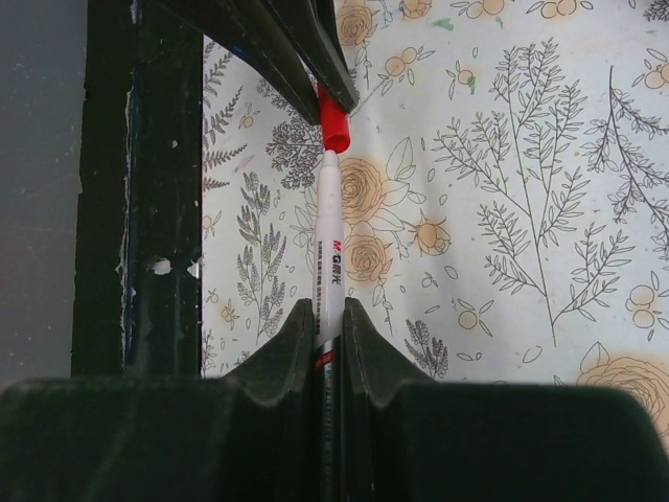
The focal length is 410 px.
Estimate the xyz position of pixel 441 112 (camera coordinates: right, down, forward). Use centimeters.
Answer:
(5.9, -8.0, 22.7)

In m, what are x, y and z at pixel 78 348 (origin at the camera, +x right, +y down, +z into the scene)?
(-0.195, 0.071, 0.310)

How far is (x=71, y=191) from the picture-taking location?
1.096 feet

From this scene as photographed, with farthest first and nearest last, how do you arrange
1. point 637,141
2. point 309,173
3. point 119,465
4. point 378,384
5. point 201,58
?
1. point 201,58
2. point 309,173
3. point 637,141
4. point 378,384
5. point 119,465

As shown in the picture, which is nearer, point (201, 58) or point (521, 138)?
point (521, 138)

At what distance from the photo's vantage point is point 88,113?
1.107ft

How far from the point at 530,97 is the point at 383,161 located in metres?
0.083

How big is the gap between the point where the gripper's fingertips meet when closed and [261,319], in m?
0.116

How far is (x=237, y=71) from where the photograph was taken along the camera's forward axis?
284 mm

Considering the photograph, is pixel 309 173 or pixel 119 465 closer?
pixel 119 465

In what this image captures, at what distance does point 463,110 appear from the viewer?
0.223 meters

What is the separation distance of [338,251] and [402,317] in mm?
103

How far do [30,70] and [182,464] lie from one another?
47.6cm

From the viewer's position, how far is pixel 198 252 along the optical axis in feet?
0.926

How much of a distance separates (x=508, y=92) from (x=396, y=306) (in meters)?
0.128

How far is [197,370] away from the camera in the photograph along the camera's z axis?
0.887ft

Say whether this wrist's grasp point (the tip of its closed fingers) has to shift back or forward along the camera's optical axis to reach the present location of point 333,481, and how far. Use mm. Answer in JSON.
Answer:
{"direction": "back", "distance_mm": 56}

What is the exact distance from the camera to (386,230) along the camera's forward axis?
0.231 m

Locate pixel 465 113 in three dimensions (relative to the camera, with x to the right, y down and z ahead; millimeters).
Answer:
(71, -77, 223)

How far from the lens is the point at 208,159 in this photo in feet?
0.929

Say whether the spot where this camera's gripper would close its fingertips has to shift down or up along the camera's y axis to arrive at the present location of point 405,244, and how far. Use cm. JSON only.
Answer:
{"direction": "up", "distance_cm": 2.5}

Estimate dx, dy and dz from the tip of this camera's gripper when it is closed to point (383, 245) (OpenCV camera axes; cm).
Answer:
(2.8, -2.5, 8.2)

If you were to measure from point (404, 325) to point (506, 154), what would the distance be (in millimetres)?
105

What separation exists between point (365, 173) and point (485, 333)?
110mm

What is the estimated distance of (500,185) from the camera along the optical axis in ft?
0.694

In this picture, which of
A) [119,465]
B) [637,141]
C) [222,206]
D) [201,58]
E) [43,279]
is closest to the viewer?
[119,465]
